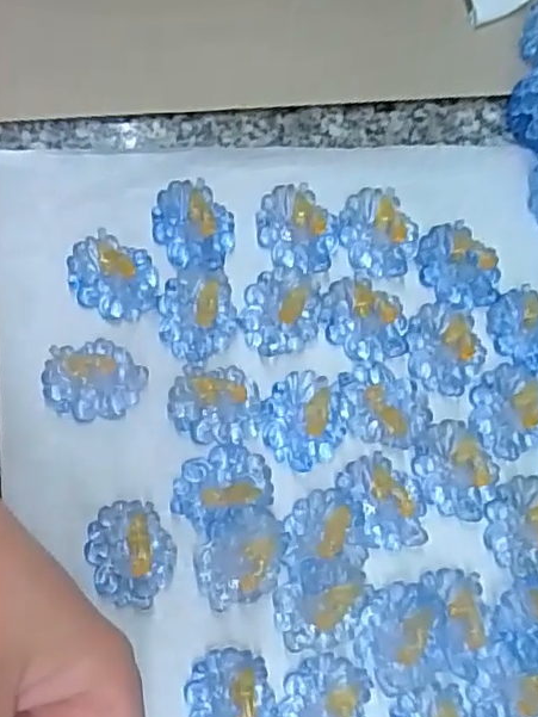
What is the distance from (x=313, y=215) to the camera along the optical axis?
0.282 meters

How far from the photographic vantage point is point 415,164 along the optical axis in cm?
29.6

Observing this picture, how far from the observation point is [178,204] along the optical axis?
276 millimetres

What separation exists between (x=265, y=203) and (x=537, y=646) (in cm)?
19.6

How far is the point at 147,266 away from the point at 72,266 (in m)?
0.029

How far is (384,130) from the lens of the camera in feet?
0.988

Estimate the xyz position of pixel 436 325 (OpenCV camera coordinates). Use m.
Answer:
(0.065, -0.011, 0.275)

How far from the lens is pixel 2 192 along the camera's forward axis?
0.891 ft

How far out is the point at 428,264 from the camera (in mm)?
287

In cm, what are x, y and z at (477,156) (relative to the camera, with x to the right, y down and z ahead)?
(8.6, -8.1, 30.2)

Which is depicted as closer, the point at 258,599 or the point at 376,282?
the point at 258,599

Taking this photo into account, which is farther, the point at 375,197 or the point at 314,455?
the point at 375,197

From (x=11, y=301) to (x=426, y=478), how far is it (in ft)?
0.578

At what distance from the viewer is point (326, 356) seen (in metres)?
0.269

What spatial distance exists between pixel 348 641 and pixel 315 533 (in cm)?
4.0

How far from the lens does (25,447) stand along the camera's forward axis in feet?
0.790

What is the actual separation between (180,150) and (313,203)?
5.9cm

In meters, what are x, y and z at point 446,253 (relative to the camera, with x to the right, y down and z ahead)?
(0.071, -0.040, 0.288)

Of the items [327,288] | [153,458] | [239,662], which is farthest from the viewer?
[327,288]

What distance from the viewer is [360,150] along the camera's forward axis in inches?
11.52

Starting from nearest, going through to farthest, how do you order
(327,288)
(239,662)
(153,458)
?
(239,662)
(153,458)
(327,288)

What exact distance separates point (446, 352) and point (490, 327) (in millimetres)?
22

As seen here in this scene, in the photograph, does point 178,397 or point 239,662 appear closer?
point 239,662
